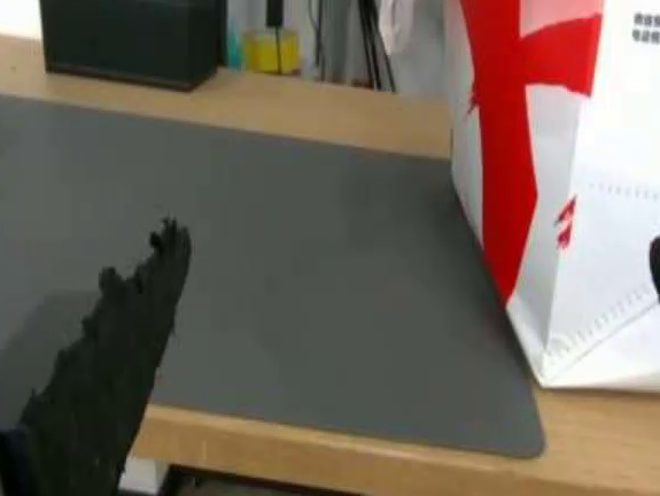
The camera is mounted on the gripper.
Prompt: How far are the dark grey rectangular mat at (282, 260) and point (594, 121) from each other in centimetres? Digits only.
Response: 23.8

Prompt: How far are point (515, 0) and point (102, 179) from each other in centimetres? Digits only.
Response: 38.1

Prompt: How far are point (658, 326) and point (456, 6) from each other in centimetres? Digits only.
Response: 20.4

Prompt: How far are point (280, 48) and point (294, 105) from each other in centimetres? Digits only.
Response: 39.0

